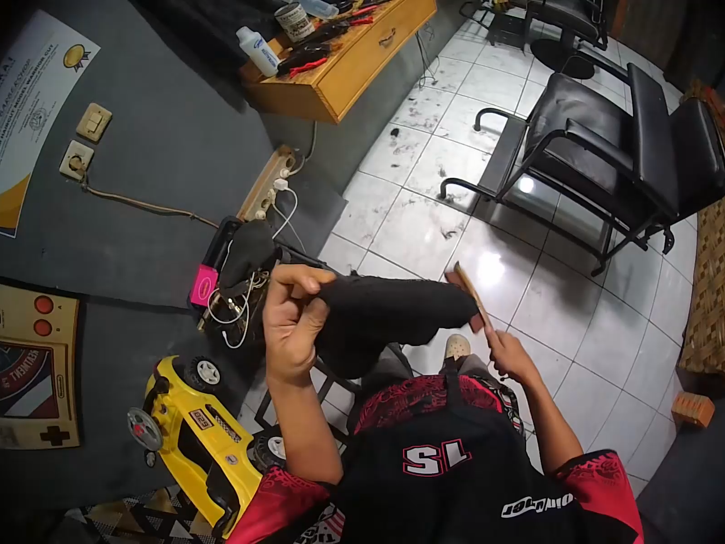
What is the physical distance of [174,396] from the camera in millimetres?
665

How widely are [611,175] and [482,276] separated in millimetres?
764

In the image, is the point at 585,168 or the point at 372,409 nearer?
the point at 372,409

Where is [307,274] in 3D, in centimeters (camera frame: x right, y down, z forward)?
(-4.3, 0.2, 21.4)

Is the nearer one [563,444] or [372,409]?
[563,444]

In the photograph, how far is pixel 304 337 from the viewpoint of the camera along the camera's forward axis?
0.759ft

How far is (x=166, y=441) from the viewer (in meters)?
0.701

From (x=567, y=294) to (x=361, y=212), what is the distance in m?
1.131

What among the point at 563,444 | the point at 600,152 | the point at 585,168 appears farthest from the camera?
the point at 585,168

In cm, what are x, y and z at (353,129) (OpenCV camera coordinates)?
(-5.0, -75.3, 133.3)

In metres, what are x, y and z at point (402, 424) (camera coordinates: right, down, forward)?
(0.060, 0.230, 0.374)

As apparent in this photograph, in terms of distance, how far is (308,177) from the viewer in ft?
3.963

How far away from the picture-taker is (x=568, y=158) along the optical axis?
0.611 meters

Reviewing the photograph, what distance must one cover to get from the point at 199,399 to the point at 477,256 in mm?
1268

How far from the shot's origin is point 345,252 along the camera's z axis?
4.880ft

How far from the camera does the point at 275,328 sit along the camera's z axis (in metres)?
0.235

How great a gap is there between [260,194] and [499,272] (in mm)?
1080

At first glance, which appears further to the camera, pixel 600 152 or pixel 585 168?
pixel 585 168

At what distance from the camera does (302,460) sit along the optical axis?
0.929ft

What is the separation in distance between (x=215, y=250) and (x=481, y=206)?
46.52 inches

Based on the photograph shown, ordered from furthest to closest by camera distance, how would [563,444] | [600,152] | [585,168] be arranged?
[585,168] → [600,152] → [563,444]

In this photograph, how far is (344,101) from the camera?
2.316ft

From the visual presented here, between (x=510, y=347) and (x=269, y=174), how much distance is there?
0.921m
